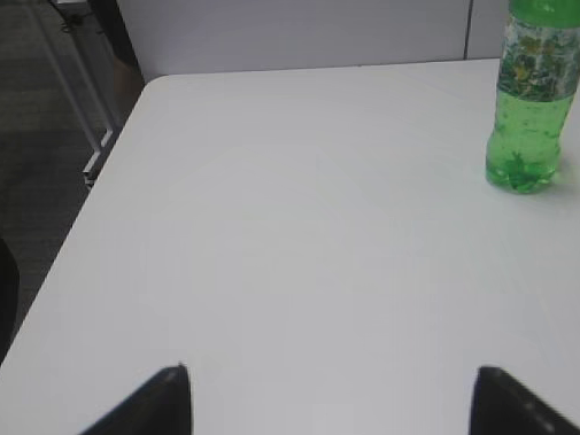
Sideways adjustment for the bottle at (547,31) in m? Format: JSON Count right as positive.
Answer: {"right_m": 0.143}
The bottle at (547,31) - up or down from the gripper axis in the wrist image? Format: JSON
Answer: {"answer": "up"}
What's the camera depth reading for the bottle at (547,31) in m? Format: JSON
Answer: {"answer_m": 0.366}
